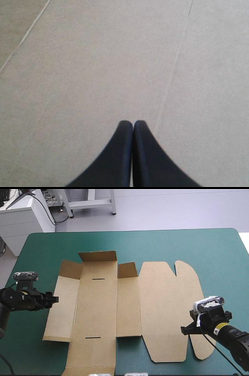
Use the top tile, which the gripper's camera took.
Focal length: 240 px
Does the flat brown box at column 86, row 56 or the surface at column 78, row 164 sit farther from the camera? flat brown box at column 86, row 56
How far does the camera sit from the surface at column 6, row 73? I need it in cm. 28.4
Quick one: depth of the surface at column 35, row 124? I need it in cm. 26.0
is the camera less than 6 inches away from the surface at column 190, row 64 No
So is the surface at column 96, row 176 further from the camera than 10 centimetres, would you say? No
